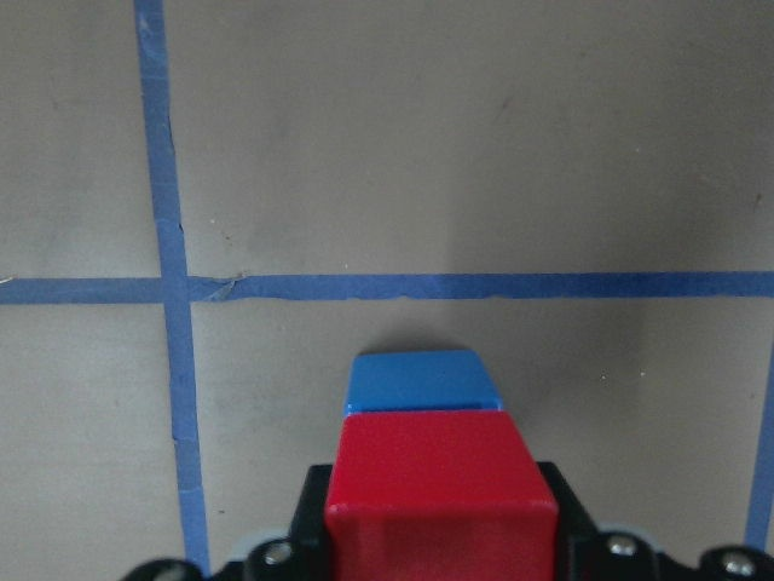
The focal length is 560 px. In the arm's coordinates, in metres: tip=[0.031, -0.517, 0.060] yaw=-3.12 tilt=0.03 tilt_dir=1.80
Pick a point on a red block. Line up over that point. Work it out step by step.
Red block: at (439, 495)
Spot straight below the gripper: (430, 493)
Error right in the image ≈ -0.001 m
Error up in the image ≈ 0.018 m
Image right, in the arm's axes = (cos(yaw), sin(yaw)) = (cos(-3.12), sin(-3.12)) = (-1.000, -0.022)
Image up, in the arm's axes = (-sin(yaw), cos(yaw)) = (0.022, -1.000)
Move = error right × image right + error up × image up = -0.001 × (-1.000, -0.022) + 0.018 × (0.022, -1.000) = (0.001, -0.018) m
Goal = tip + move = (0.031, -0.517) + (0.001, -0.018) = (0.032, -0.535) m
Length of the move = √(0.001² + (-0.018)²) = 0.018 m
Lined up before moving (within 0.02 m)? 0.018 < 0.02, so yes
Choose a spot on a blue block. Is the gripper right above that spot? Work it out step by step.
Blue block: at (420, 380)
Spot straight below the gripper: (430, 493)
Error right in the image ≈ -0.001 m
Error up in the image ≈ 0.023 m
Image right, in the arm's axes = (cos(yaw), sin(yaw)) = (cos(-3.12), sin(-3.12)) = (-1.000, -0.022)
Image up, in the arm's axes = (-sin(yaw), cos(yaw)) = (0.022, -1.000)
Move = error right × image right + error up × image up = -0.001 × (-1.000, -0.022) + 0.023 × (0.022, -1.000) = (0.002, -0.023) m
Goal = tip + move = (0.031, -0.517) + (0.002, -0.023) = (0.033, -0.540) m
Length of the move = √(0.002² + (-0.023)²) = 0.023 m
Lined up (within 0.02 m)? 0.023 ≥ 0.02, so no
